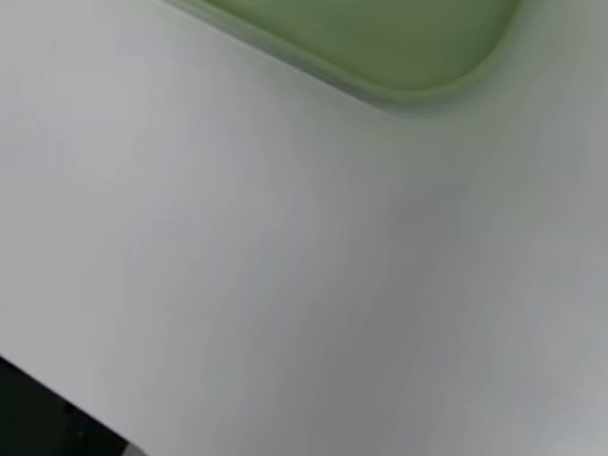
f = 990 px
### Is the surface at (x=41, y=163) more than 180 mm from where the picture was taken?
Yes.

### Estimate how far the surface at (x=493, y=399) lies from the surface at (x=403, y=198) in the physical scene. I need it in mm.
~69 mm.

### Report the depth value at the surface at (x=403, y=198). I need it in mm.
~323 mm.

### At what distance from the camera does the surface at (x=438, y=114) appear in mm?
~321 mm.

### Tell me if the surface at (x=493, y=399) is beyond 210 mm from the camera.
Yes.

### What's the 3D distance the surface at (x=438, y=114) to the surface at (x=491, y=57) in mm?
~25 mm.

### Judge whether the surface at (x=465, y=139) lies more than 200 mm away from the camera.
Yes.

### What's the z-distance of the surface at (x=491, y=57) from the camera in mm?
~314 mm.

